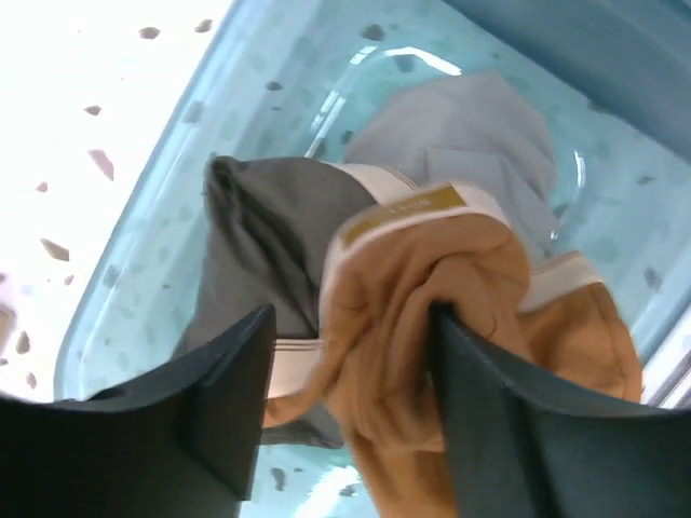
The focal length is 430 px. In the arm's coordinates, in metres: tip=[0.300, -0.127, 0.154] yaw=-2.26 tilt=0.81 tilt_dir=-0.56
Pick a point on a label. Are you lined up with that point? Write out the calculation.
Label: pixel (437, 200)
Going straight down, the gripper lands at: (350, 316)
Gap right in the picture ≈ 0.030 m
Gap up in the picture ≈ 0.040 m
Picture right, in the arm's axes = (cos(yaw), sin(yaw)) = (cos(-2.26), sin(-2.26)) = (-0.636, -0.772)
Picture up, in the arm's axes = (-sin(yaw), cos(yaw)) = (0.772, -0.636)
Move = gap right * picture right + gap up * picture up = 0.030 * (-0.636, -0.772) + 0.040 * (0.772, -0.636) = (0.012, -0.049) m
Goal = tip + move = (0.300, -0.127) + (0.012, -0.049) = (0.312, -0.176) m
Distance to move = sqrt(0.012^2 + (-0.049)^2) = 0.050 m
Lined up (within 0.02 m)? 0.050 >= 0.02, so no
